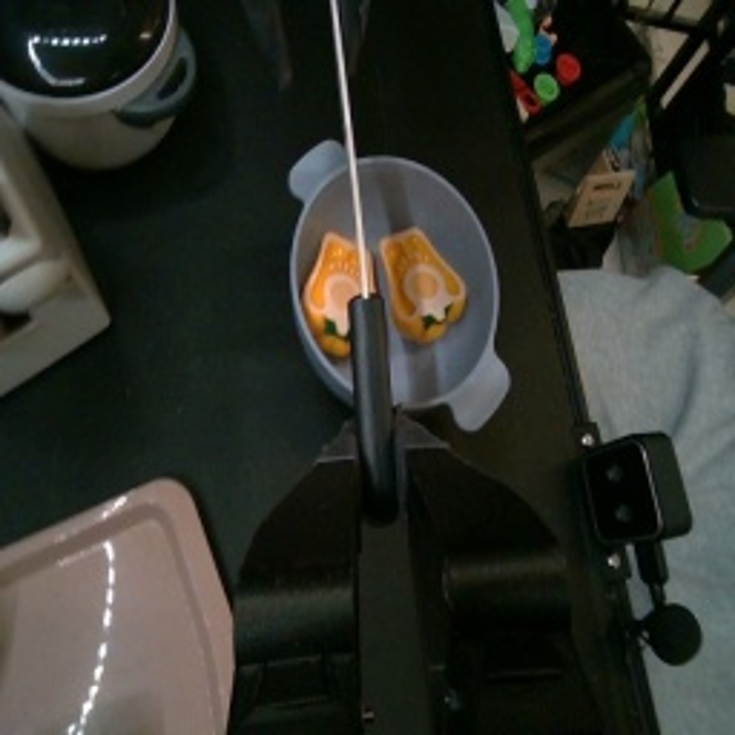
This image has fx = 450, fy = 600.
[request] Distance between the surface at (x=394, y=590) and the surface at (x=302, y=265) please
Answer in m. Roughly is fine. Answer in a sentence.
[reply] The distance is about 0.15 metres.
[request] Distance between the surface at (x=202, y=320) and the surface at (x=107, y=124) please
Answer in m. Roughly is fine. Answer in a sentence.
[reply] The distance is about 0.10 metres.
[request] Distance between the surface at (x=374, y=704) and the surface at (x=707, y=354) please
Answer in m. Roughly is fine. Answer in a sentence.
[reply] The distance is about 0.45 metres.
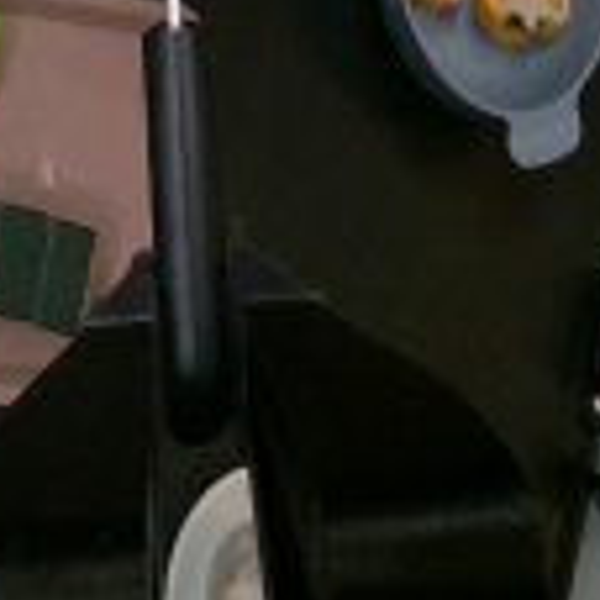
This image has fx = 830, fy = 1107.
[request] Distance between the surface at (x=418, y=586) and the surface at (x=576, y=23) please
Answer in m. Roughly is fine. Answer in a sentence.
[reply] The distance is about 0.39 metres.
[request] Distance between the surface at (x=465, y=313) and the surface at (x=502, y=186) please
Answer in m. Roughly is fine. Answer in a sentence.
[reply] The distance is about 0.05 metres.
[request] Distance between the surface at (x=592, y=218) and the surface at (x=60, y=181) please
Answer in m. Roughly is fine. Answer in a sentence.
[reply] The distance is about 0.29 metres.
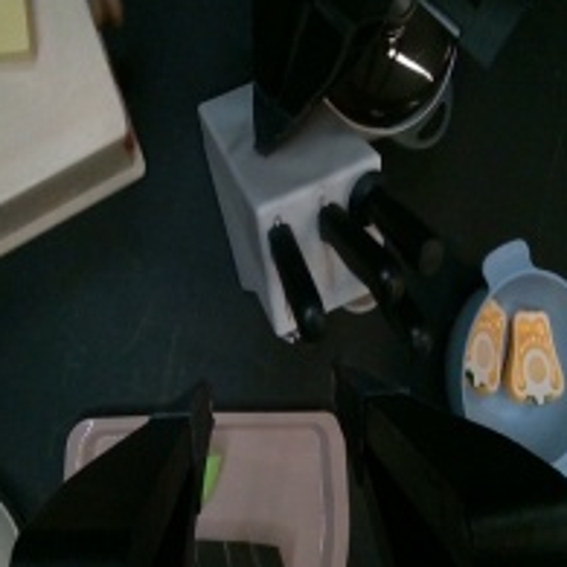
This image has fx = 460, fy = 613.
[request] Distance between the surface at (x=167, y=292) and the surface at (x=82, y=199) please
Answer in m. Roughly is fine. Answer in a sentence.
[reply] The distance is about 0.08 metres.
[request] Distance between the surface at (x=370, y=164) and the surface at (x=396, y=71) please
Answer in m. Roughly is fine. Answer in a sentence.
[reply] The distance is about 0.09 metres.
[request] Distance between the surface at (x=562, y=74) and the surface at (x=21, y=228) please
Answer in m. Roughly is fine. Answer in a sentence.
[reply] The distance is about 0.44 metres.
